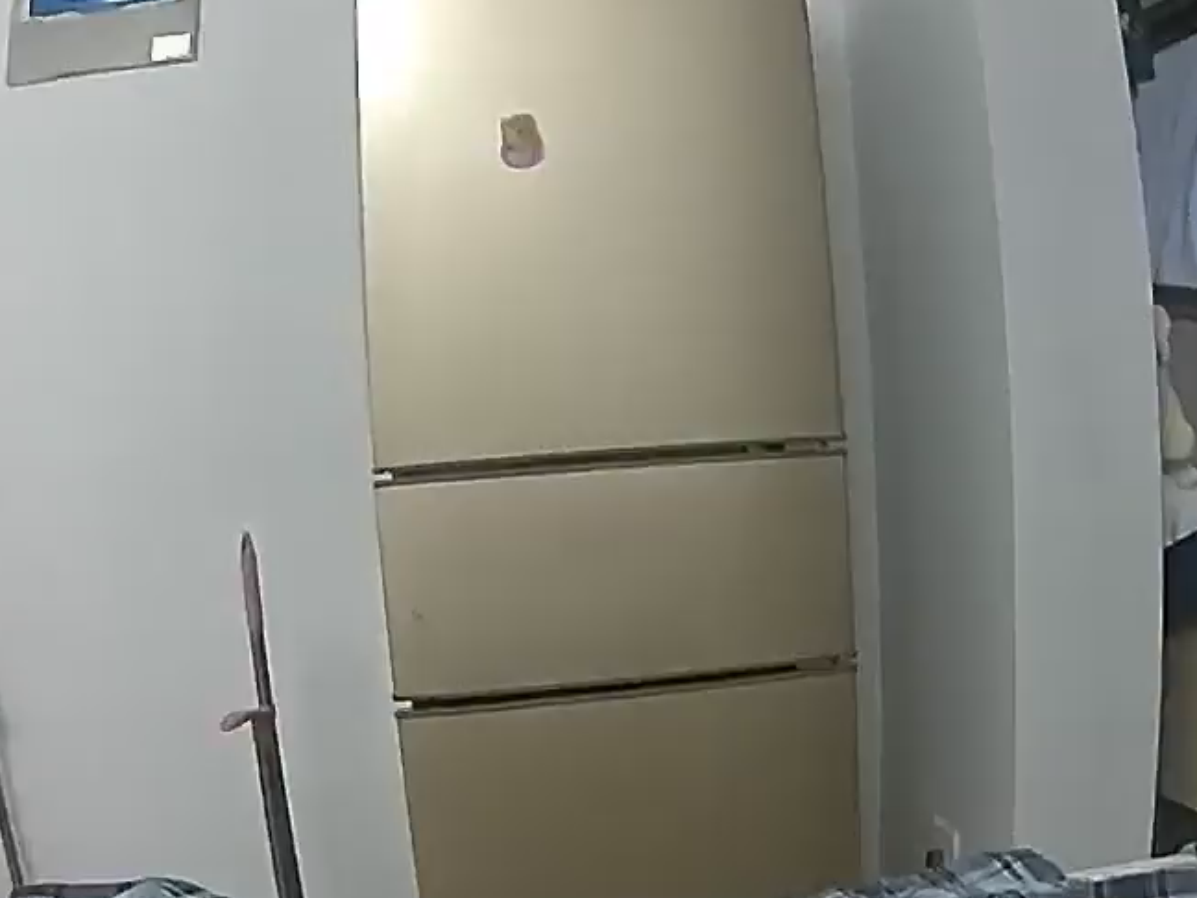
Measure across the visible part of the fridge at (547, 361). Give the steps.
True span ≈ 51.7 cm
Endpoints: (370, 372), (836, 344)
Apparent span = √((836 − 370)² + (372 − 344)²) = 467 px
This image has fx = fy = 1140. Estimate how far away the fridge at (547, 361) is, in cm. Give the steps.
Depth = focal length × true span / apparent span = 1140 × 51.7 / 467 = 126.2 cm
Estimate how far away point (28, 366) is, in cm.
154.5
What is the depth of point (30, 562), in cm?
157.9
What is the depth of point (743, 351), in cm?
123.5
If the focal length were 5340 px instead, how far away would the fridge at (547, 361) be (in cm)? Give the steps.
Depth = focal length × true span / apparent span = 5340 × 51.7 / 467 = 591.2 cm
